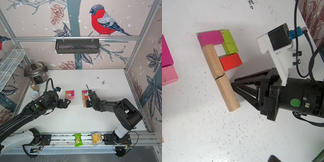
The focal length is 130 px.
[request] Which sits closer to the camera, the spot at pixel (265, 35) or the spot at pixel (250, 8), in this frame?
[reply] the spot at pixel (265, 35)
[request] what's the real distance the spot at pixel (265, 35) to the spot at pixel (207, 23)
Use millimeters.
[reply] around 167 mm
[request] Report the depth value at the spot at pixel (273, 154). Use millimeters.
[reply] around 345 mm
[request] Tell me if the spot at pixel (250, 22) is beyond 800 mm from the camera. Yes or no?
[reply] no
[request] how far away is the spot at pixel (271, 151) from the camera in this shot
Use millimeters.
[reply] around 343 mm
[request] Estimate the distance from the camera to the spot at pixel (269, 121). Use millimeters.
[reply] around 369 mm
[request] How far off is the spot at pixel (207, 23) from whoever took this picture in millimeters?
[reply] around 331 mm
[request] Work out how far the spot at pixel (271, 151) is from the spot at pixel (250, 22). Use millimeters.
[reply] around 346 mm
